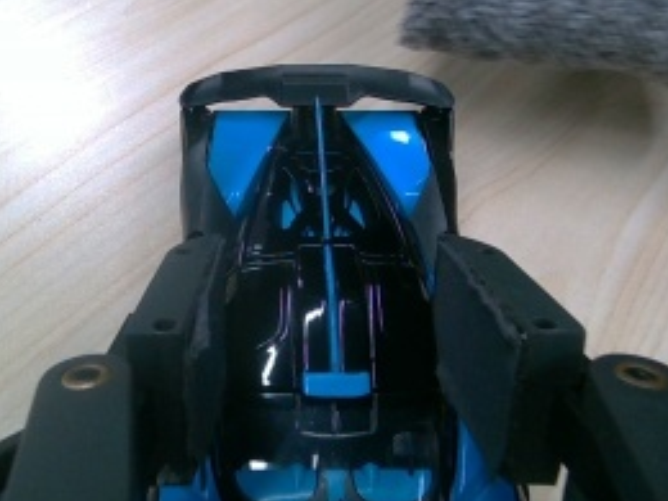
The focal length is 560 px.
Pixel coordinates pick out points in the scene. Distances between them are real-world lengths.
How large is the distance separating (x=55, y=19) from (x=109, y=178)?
0.092 m

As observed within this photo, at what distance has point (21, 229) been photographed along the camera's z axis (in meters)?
0.148

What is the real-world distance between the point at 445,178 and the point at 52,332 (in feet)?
0.332

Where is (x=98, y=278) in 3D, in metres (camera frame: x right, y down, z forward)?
(-0.062, 0.007, 0.142)

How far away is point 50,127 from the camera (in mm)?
172

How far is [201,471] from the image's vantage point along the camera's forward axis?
0.082 m

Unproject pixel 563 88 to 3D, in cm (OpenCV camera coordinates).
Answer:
(8.0, -5.7, 20.3)

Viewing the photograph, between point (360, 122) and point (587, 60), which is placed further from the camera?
point (587, 60)

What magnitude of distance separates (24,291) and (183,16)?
130 mm

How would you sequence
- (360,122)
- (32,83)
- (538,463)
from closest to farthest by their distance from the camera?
(538,463)
(360,122)
(32,83)

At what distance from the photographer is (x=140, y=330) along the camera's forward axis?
6.8 cm

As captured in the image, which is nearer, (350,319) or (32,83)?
(350,319)

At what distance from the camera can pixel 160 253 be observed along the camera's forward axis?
0.486 feet

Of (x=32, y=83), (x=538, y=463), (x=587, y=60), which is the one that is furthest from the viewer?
(x=32, y=83)

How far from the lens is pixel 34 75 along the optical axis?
186 millimetres

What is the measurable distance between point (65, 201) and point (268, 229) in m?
0.085

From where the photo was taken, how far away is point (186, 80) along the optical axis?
19.1cm

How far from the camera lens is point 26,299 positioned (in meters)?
0.136

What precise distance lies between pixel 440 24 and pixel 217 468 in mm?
131

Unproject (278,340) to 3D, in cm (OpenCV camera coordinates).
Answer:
(-0.9, 1.4, 8.9)

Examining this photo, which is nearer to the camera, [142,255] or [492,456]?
[492,456]

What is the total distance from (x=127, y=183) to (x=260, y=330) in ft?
0.304

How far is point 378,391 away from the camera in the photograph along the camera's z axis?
0.087 metres
